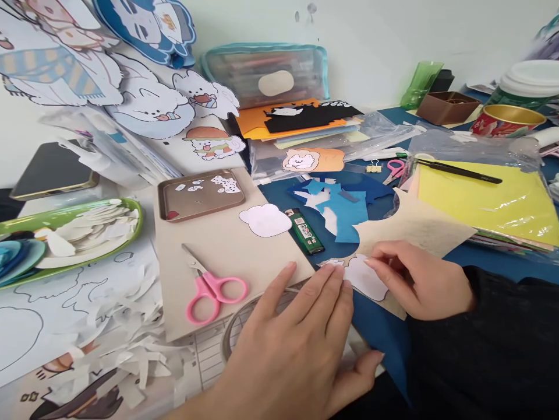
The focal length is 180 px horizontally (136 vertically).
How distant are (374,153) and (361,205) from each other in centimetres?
16.4

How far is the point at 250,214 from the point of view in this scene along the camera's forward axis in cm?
24.1

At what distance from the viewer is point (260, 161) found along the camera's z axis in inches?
11.62

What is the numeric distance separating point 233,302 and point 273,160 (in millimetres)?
242

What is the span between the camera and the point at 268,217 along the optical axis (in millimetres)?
236

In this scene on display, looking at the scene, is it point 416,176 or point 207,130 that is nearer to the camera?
point 416,176

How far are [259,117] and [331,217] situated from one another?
0.246 metres

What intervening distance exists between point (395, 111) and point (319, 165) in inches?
18.05

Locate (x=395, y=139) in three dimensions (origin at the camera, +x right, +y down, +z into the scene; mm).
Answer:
(170, -140, 239)

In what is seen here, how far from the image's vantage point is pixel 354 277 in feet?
0.611

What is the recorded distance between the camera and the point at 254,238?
224mm

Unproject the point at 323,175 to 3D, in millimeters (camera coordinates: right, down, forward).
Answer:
(74, -78, 298)

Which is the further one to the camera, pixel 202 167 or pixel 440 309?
pixel 202 167

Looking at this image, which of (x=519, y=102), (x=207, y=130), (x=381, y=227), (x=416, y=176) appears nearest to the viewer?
(x=381, y=227)

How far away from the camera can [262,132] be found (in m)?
0.273

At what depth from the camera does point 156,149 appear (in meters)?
0.278

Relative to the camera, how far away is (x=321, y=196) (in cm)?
25.4

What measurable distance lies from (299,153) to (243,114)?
15.6 cm

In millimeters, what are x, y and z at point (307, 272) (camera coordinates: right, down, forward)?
(29, 84, 185)

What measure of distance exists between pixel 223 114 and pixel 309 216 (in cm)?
19.7

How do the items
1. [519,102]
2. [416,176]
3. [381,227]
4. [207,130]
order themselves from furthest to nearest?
[519,102]
[207,130]
[416,176]
[381,227]

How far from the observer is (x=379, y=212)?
9.57 inches
